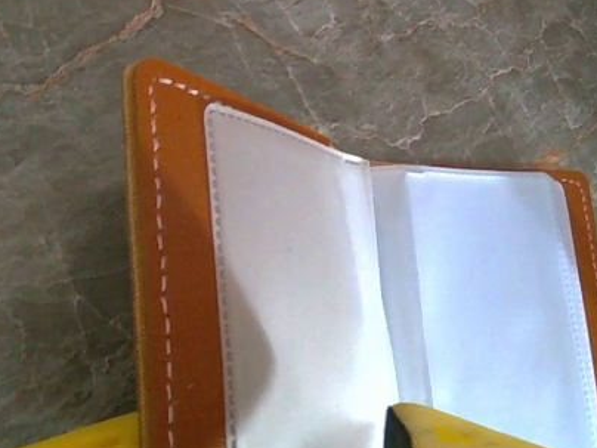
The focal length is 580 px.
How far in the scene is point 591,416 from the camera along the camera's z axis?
161 mm

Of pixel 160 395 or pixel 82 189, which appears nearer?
pixel 160 395

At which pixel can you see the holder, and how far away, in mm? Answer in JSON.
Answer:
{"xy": [173, 311], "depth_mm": 83}

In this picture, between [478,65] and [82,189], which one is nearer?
[82,189]

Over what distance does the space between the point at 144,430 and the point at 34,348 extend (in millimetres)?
46

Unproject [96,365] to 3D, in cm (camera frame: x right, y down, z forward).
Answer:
(-4.1, 2.9, 11.5)

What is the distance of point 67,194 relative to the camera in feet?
0.392

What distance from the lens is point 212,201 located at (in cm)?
9.2

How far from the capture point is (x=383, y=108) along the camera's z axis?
0.163 metres

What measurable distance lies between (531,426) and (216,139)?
0.367 ft

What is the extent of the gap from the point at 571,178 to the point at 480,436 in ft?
0.407

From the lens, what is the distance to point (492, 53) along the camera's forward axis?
18.8cm

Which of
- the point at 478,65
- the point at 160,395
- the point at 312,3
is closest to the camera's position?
the point at 160,395

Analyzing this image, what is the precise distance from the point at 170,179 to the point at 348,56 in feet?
0.296

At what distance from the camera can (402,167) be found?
0.151m

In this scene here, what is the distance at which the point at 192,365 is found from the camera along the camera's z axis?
0.272 feet

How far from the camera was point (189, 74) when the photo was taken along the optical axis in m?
0.095

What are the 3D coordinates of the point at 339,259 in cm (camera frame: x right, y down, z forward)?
(0.8, 0.7, 12.2)
